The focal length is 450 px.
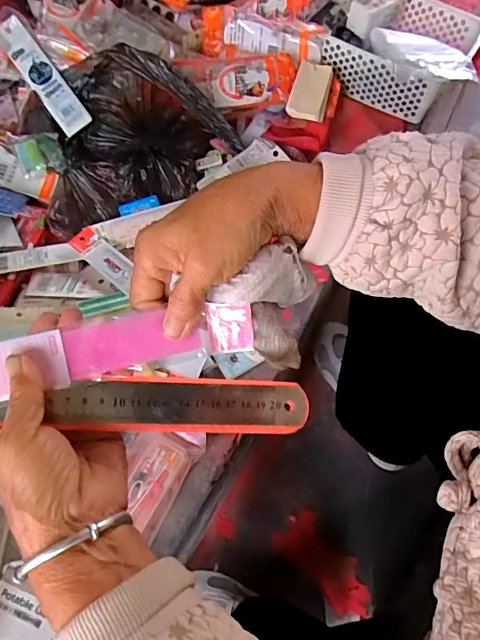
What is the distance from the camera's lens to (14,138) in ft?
2.23

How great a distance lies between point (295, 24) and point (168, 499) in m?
0.74

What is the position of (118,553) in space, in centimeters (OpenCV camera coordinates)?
(-6.4, 12.3, 23.4)

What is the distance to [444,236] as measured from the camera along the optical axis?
0.858ft

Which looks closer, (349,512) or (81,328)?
(81,328)

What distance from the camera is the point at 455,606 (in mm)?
200

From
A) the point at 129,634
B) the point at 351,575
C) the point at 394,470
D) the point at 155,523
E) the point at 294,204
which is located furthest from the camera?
the point at 394,470

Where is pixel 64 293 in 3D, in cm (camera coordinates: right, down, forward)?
(-23.3, -3.5, 58.9)

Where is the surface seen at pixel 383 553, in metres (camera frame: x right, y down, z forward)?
(0.203, 0.330, 0.631)

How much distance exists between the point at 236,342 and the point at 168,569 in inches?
5.52

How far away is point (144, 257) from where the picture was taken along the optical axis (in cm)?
27.2

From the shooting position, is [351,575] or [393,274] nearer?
[393,274]

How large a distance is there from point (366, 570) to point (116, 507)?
512mm

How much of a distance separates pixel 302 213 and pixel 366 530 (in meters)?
0.54

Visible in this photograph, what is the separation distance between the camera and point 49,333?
0.28 meters

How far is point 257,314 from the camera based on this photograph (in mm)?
297

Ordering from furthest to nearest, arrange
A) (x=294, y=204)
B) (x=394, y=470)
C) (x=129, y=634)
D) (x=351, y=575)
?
(x=394, y=470)
(x=351, y=575)
(x=294, y=204)
(x=129, y=634)

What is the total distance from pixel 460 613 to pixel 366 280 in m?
0.18

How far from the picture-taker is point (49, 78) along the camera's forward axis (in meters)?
0.69

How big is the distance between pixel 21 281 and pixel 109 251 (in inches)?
4.89

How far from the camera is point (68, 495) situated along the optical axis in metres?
0.23

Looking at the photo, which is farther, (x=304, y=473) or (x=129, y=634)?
(x=304, y=473)

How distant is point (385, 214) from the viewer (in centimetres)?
26.0
